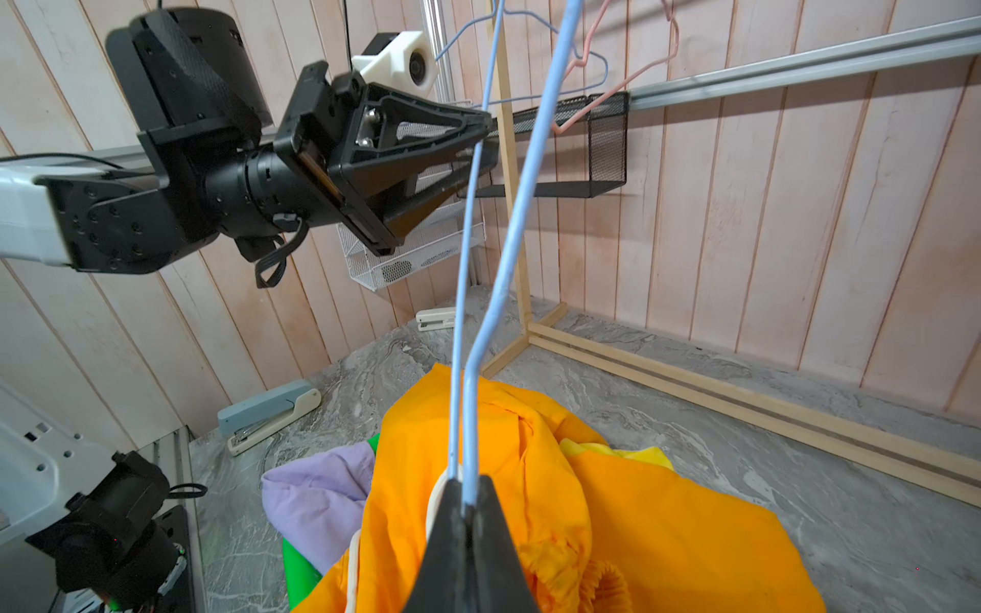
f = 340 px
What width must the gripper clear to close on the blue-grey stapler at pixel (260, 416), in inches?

2.6

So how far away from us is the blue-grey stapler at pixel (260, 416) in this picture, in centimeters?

56.1

